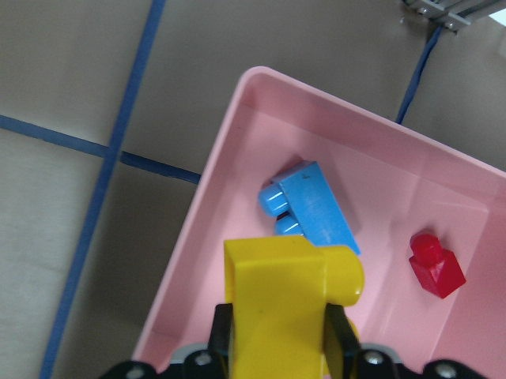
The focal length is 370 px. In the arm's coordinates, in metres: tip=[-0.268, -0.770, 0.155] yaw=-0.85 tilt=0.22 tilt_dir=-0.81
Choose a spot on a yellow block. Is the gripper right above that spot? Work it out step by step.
Yellow block: at (281, 279)
Going straight down, the gripper lands at: (227, 236)
Gap right in the picture ≈ -0.004 m
Gap up in the picture ≈ 0.023 m (as if seen from straight overhead; perspective puts the point's pixel below the landing spot)
Picture right, in the arm's axes = (cos(yaw), sin(yaw)) = (cos(-0.85), sin(-0.85)) = (0.660, -0.751)
Picture up, in the arm's axes = (-sin(yaw), cos(yaw)) = (0.751, 0.660)
Move = gap right × picture right + gap up × picture up = -0.004 × (0.660, -0.751) + 0.023 × (0.751, 0.660) = (0.015, 0.018) m
Target = tip + move = (-0.268, -0.770) + (0.015, 0.018) = (-0.253, -0.752) m
Distance to move = √(0.015² + 0.018²) = 0.023 m
Lined up (within 0.02 m)? 0.023 ≥ 0.02, so no
